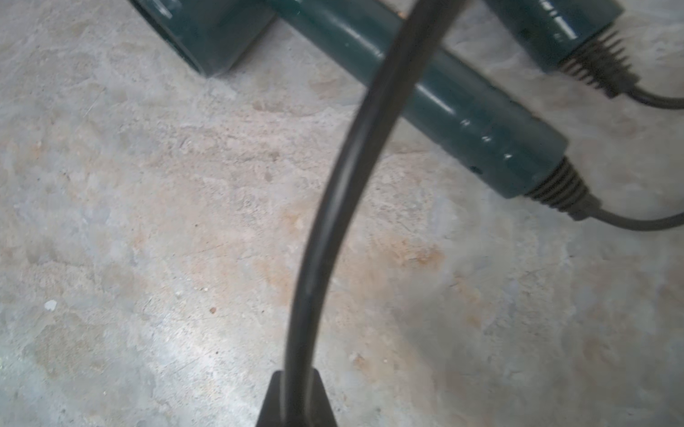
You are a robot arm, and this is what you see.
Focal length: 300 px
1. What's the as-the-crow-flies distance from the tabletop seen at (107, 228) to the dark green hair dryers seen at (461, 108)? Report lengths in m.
~0.224 meters
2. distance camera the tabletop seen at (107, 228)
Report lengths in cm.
~18.6 centimeters
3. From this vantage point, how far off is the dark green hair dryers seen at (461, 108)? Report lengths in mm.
~153 millimeters
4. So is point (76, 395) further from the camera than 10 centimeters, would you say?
yes
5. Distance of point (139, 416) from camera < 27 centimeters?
yes
